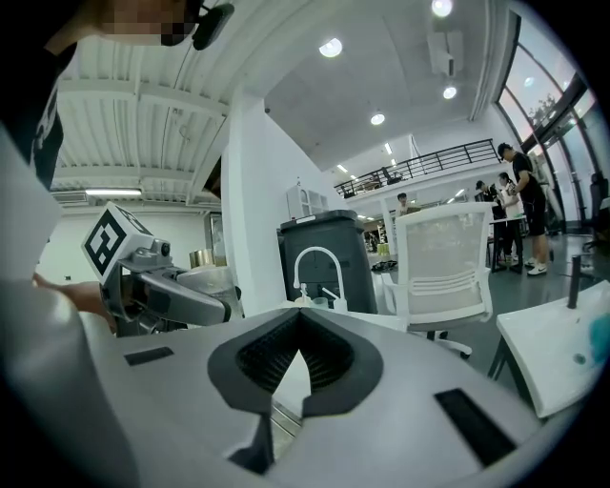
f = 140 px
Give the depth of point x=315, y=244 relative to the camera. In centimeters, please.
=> about 89.3 centimeters
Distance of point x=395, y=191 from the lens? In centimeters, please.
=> about 479.0 centimeters
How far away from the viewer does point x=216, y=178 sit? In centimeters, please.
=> about 247.7 centimeters
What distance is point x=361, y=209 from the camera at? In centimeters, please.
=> about 574.1 centimeters
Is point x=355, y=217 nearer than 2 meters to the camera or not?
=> yes
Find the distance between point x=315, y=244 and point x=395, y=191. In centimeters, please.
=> about 552.8 centimeters
